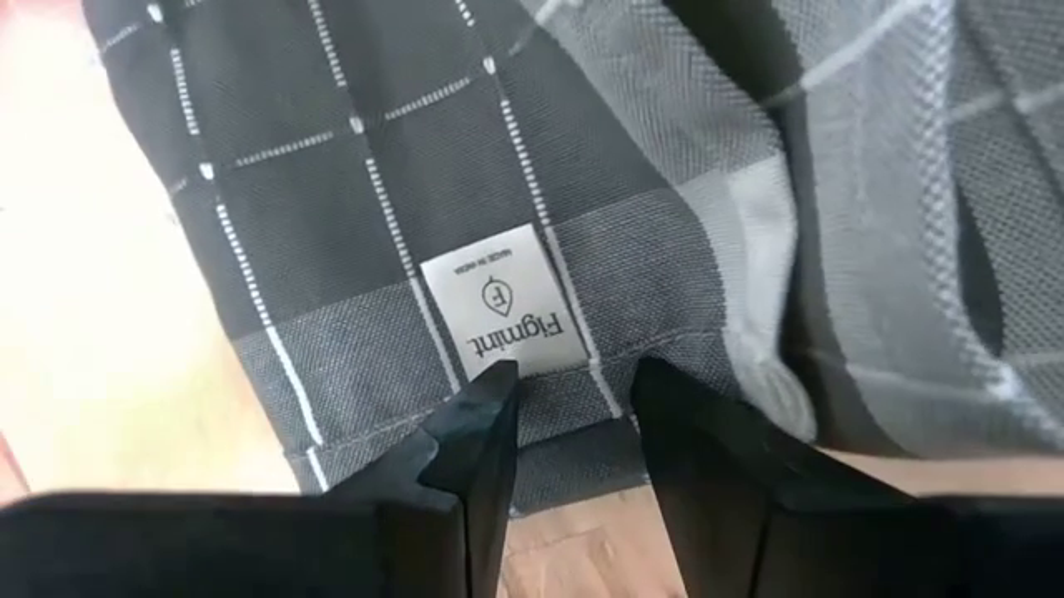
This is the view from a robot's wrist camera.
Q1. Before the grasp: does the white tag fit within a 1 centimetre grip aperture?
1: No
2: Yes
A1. 1

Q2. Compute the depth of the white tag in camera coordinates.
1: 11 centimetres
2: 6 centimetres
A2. 1

